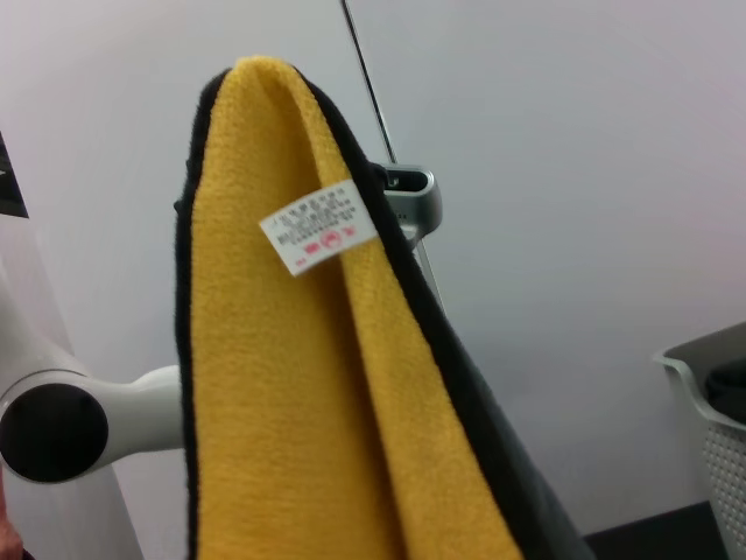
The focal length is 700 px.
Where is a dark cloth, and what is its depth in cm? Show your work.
Pixel: (726, 379)
Opposite edges: (725, 364), (725, 414)
Size in pixels = 414 - 364 = 50 px
Physical size ≈ 3.8 cm
Depth = focal length · physical size / size in pixels = 700 · 3.8 / 50 = 53.2 cm
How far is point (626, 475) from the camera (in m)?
0.722
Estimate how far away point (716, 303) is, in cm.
71.9
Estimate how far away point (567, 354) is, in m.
0.725
